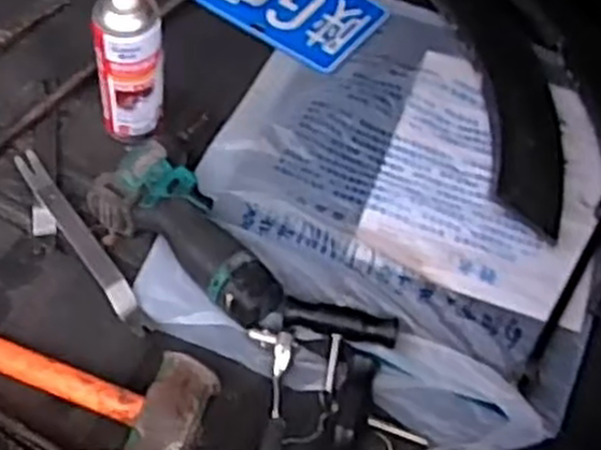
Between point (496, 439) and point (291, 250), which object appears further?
point (291, 250)

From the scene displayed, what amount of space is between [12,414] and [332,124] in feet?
1.433

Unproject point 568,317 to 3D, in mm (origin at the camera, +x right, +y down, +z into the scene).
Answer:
(230, 79, 790)

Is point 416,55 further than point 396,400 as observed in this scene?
Yes

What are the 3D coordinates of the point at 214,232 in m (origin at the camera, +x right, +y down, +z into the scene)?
(-0.081, 0.007, 0.767)

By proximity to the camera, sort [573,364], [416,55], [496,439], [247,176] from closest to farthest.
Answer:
[496,439] → [573,364] → [247,176] → [416,55]

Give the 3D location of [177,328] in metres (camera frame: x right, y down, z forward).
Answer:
(-0.112, 0.093, 0.753)

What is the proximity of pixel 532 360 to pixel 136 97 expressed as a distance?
0.431 m

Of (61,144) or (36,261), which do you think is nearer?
(36,261)

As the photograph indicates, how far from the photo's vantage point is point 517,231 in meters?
0.840

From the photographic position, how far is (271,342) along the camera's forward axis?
2.438ft

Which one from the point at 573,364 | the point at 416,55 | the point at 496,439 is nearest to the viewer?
the point at 496,439

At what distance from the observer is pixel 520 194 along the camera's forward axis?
836 mm

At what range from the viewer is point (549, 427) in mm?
722

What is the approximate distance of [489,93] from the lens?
35.91 inches

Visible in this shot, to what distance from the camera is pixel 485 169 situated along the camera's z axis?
2.897 feet

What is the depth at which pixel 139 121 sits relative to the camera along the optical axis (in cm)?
82.5

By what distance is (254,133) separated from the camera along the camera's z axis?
0.878 meters

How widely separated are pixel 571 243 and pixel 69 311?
0.470 metres

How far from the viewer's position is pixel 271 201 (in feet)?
2.740

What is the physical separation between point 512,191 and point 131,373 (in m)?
0.398

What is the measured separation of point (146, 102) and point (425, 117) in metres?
0.299

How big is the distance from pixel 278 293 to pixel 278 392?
0.091 m
